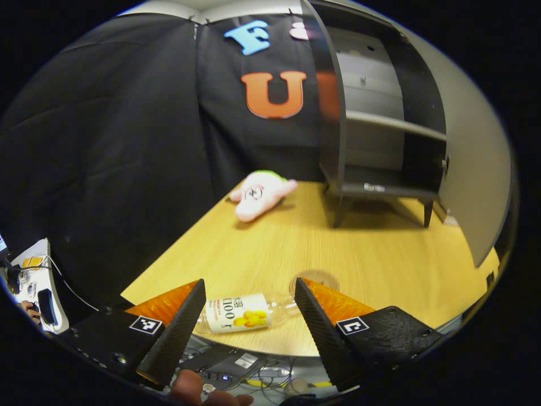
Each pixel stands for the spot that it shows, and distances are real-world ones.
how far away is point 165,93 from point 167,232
30.5 inches.

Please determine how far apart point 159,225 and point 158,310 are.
31.6 inches.

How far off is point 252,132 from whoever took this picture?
31.4 inches.

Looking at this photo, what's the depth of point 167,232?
30.3 inches.

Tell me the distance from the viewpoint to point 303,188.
29.9 inches.

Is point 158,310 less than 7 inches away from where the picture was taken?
Yes.

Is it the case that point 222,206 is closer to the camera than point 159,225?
Yes.

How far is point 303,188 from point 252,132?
15.4 inches.

